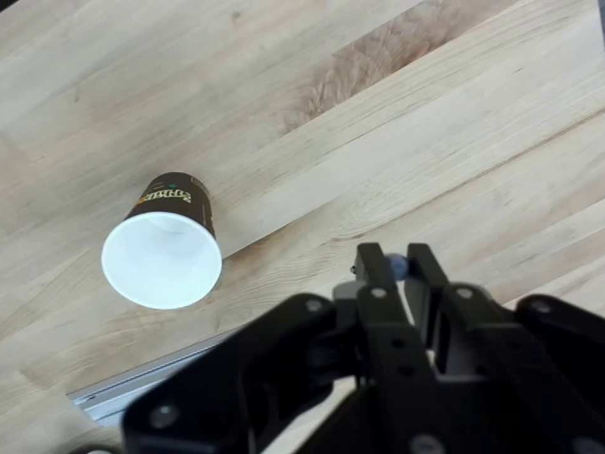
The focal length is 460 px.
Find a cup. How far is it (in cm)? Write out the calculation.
Position in the image: (163, 258)
Endpoints: (128, 212), (216, 282)
Size in pixels = sqrt((216 - 128)^2 + (282 - 212)^2) = 112 px
Actual size: about 8.6 cm
Depth = focal length * actual size / size in pixels = 460 * 8.6 / 112 = 35.3 cm
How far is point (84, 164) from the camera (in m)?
0.417
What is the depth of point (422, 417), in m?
0.075
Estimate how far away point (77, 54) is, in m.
0.371
